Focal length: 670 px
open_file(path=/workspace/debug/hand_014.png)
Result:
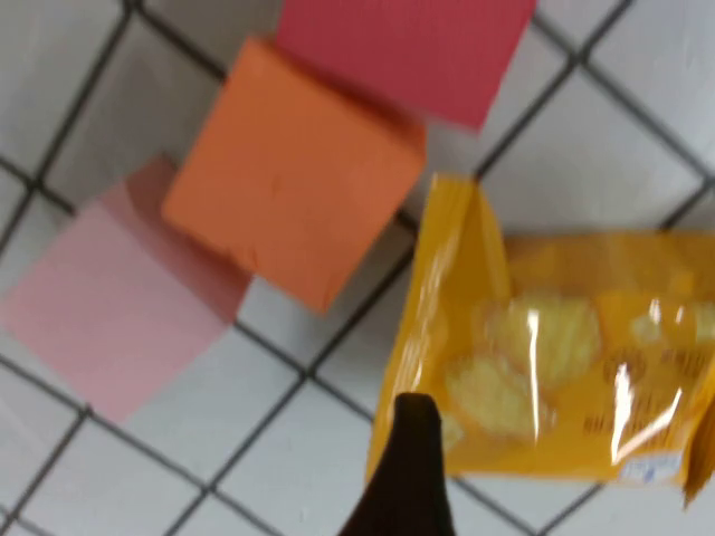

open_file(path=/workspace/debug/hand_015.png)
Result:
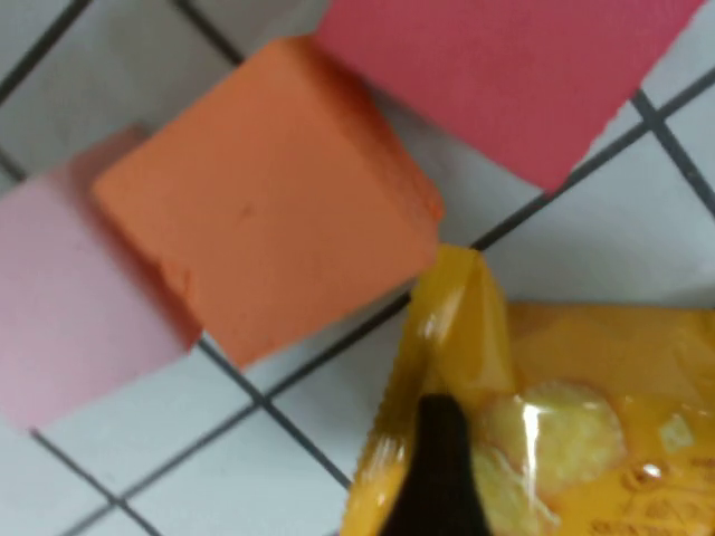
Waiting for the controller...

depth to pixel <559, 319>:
135 mm
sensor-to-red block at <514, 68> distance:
87 mm
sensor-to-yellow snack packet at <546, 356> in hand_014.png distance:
143 mm
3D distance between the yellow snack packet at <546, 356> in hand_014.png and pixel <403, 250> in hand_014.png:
45 mm
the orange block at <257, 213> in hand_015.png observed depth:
101 mm
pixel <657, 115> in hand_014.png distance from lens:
153 mm
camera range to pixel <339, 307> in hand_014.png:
176 mm
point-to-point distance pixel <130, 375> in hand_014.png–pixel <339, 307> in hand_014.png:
56 mm
